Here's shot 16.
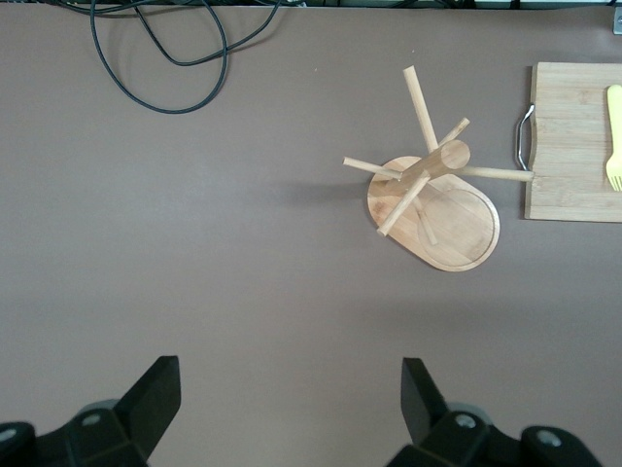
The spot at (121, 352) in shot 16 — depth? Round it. 62 centimetres
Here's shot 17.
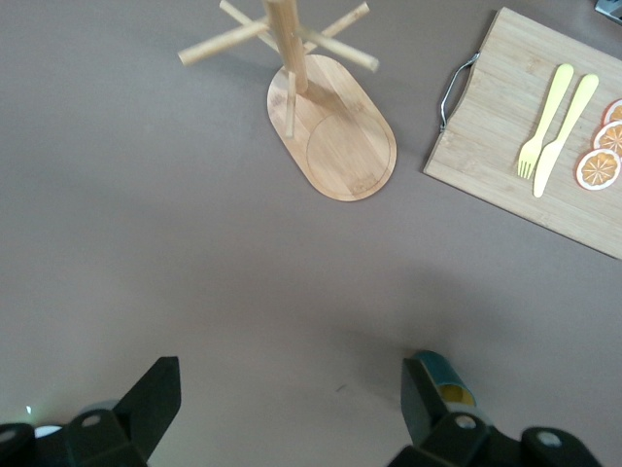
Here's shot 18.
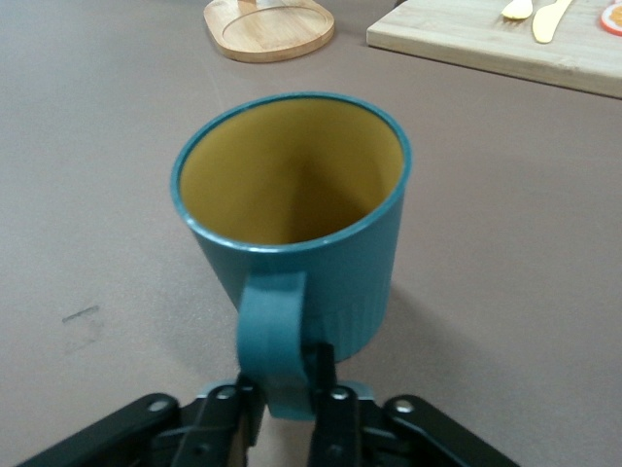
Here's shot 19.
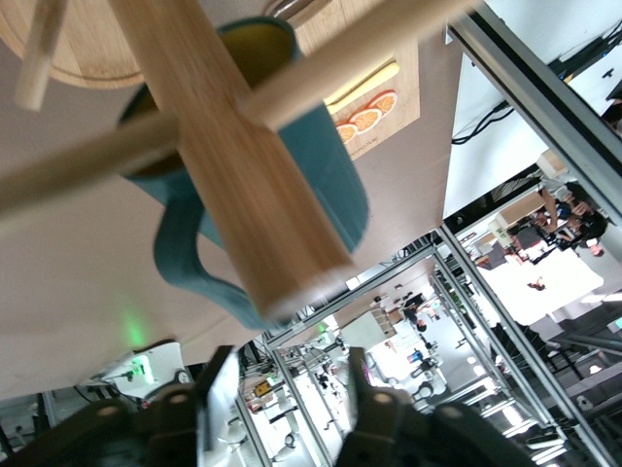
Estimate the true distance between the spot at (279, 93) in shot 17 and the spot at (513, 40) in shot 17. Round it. 33 centimetres
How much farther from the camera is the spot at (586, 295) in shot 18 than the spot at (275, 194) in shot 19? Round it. 11 centimetres
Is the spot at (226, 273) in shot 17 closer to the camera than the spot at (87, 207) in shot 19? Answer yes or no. No
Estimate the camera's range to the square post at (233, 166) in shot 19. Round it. 8 centimetres
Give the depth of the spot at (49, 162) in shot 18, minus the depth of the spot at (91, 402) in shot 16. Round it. -31 centimetres
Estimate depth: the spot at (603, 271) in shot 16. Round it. 59 centimetres
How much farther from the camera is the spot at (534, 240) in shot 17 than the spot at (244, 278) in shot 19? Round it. 48 centimetres
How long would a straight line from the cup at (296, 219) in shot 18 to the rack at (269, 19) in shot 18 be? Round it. 36 centimetres
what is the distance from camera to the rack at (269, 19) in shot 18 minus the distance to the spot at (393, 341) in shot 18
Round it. 26 centimetres
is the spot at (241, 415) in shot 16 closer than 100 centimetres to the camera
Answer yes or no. Yes
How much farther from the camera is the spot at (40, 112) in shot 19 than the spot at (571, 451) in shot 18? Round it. 18 centimetres
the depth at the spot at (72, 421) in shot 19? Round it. 10 centimetres
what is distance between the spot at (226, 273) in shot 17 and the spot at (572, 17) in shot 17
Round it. 61 centimetres
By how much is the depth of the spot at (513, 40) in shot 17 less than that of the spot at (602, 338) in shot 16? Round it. 9 centimetres
